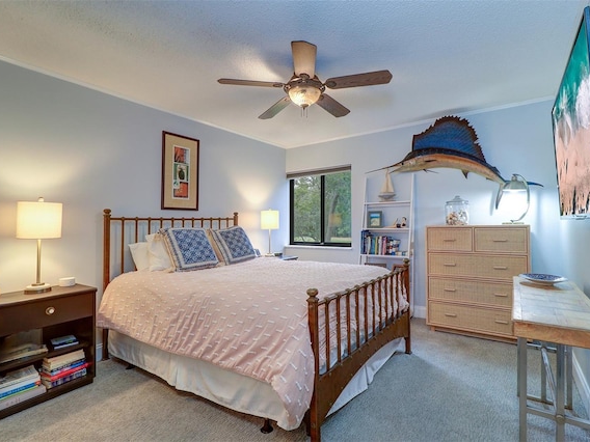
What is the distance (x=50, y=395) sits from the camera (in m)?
2.22

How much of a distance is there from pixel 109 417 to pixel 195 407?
1.72 ft

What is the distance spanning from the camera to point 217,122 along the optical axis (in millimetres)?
3978

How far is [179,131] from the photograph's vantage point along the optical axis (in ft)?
12.0

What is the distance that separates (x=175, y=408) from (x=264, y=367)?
0.88 meters

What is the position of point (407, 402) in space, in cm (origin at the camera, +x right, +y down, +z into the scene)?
(77, 123, 210)

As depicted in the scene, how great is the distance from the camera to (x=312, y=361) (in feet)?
5.43

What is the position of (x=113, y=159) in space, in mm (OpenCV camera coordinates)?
(-1748, -598, 3063)

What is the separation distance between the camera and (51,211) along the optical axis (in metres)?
2.31

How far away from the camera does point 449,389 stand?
7.36 feet

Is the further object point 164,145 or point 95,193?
point 164,145

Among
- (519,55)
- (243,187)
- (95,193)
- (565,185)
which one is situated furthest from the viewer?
(243,187)

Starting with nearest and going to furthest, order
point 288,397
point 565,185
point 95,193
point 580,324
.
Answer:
point 580,324, point 288,397, point 565,185, point 95,193

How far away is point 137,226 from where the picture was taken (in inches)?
127

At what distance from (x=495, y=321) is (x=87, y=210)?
4.06 metres

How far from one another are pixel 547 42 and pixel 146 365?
3.87m

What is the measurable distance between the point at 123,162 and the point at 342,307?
2.56 metres

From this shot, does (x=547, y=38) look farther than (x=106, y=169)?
No

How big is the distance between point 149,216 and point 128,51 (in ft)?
5.27

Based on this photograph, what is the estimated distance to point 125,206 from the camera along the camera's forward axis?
316 centimetres

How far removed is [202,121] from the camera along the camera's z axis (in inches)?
153

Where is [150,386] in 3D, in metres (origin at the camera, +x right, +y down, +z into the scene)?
(-1.10, 1.26, 2.40)

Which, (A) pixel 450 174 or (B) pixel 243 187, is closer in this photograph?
(A) pixel 450 174
